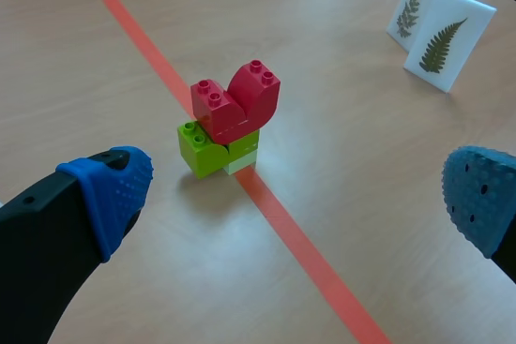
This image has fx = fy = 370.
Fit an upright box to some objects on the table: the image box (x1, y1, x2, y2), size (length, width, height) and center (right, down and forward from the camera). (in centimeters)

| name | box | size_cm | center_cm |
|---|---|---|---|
| green toy block | [177, 121, 230, 178] | [4.1, 2.5, 5.5] | [-4.8, -1.0, 31.2] |
| green toy block | [224, 130, 259, 161] | [2.8, 0.6, 4.4] | [-1.4, -1.5, 32.5] |

